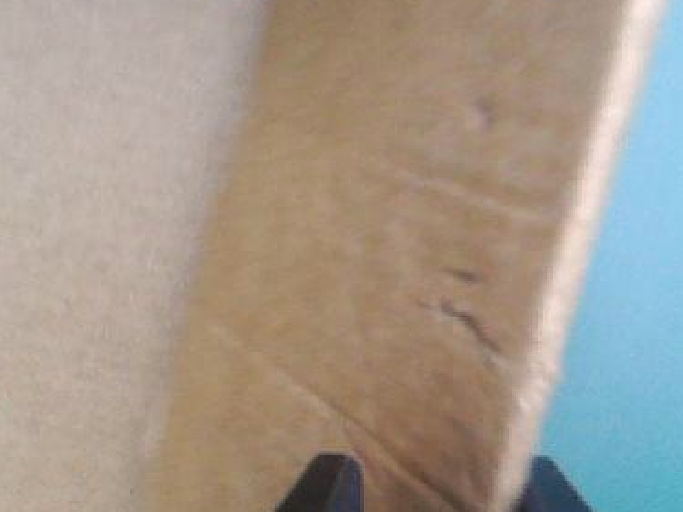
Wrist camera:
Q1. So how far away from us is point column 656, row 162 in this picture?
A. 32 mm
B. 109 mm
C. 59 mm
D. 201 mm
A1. D

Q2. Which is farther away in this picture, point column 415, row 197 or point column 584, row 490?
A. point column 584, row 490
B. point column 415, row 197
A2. A

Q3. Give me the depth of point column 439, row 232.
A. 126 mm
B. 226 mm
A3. A

